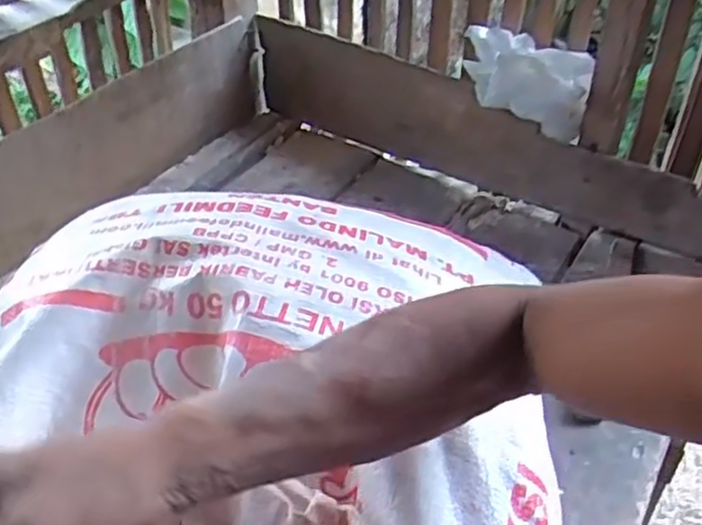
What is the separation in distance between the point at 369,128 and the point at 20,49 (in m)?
0.49

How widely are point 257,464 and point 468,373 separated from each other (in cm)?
12.8

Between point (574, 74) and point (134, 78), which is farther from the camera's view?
point (134, 78)

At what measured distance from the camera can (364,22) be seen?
215.3cm

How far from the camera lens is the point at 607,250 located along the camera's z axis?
923 millimetres

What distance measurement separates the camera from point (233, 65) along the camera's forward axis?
114.5 centimetres

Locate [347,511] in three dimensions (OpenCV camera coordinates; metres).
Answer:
(-0.002, 0.158, 0.454)

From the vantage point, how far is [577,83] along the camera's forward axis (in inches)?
33.51

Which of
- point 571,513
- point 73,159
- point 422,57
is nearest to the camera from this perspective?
point 571,513

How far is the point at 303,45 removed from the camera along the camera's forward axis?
109.2cm

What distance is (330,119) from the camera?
3.788 ft

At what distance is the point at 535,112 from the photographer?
871 millimetres

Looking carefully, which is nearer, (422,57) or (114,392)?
(114,392)

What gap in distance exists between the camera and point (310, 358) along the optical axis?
15.19 inches

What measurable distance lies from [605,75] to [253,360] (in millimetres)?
547

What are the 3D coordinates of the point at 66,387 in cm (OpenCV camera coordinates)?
(-21.5, 9.4, 54.2)

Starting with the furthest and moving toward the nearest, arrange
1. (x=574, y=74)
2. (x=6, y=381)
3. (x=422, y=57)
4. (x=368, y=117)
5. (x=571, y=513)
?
(x=422, y=57)
(x=368, y=117)
(x=574, y=74)
(x=571, y=513)
(x=6, y=381)

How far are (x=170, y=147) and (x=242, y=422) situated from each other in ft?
2.65

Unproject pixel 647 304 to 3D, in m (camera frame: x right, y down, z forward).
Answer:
(0.140, 0.020, 0.338)

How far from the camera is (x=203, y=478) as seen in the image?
34.3cm

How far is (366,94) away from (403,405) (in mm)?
722

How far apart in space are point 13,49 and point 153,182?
277mm

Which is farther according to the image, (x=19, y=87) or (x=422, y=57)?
(x=422, y=57)
